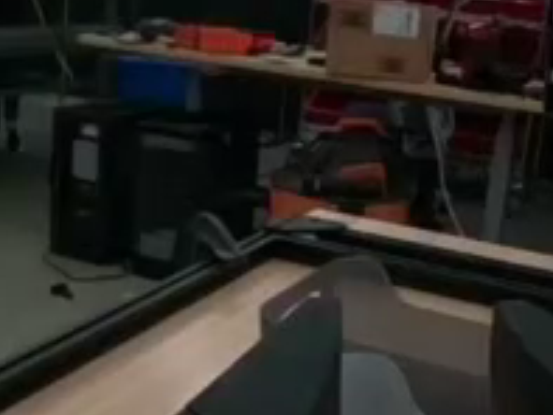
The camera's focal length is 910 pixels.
The actual distance between the surface at (240,217) and the surface at (416,315) is close to 8.7 ft.
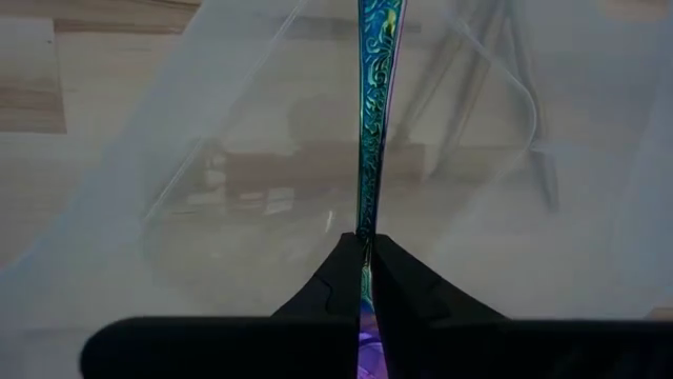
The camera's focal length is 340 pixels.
The actual distance between the surface at (301,46) and the surface at (231,215) is close to 0.3 ft.
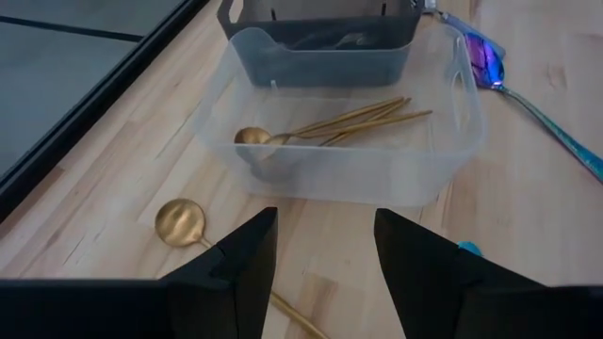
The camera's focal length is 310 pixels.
The actual distance between the surface at (558,137) and the surface at (247,303) is close to 1.0 ft.
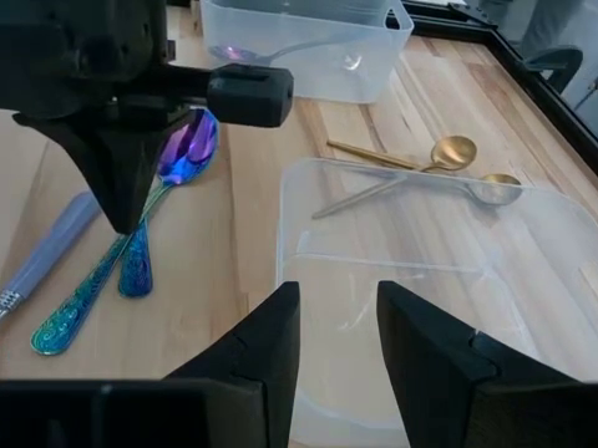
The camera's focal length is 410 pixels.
The actual distance between the surface at (198,245) and the surface at (558,100) is close to 1.5 ft.
